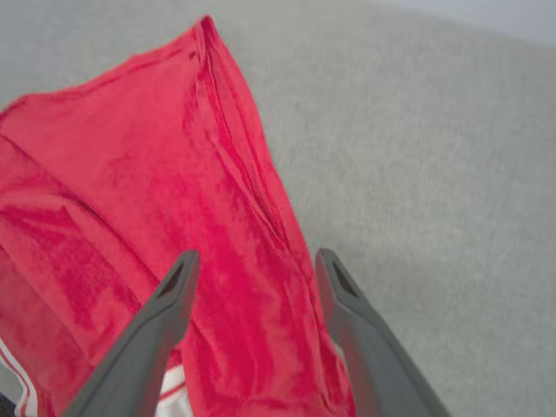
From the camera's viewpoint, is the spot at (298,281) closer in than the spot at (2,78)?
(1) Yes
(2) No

(1)

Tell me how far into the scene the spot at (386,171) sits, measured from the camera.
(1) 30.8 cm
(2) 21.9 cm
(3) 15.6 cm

(2)

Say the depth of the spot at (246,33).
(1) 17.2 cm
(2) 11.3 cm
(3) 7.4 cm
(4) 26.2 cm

(4)

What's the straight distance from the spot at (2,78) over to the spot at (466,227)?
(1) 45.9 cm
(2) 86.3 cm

(1)

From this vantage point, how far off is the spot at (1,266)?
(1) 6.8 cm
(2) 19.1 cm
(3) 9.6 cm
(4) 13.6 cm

(2)

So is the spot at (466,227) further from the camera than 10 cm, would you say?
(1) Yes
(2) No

(1)

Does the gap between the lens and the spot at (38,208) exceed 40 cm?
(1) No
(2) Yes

(1)

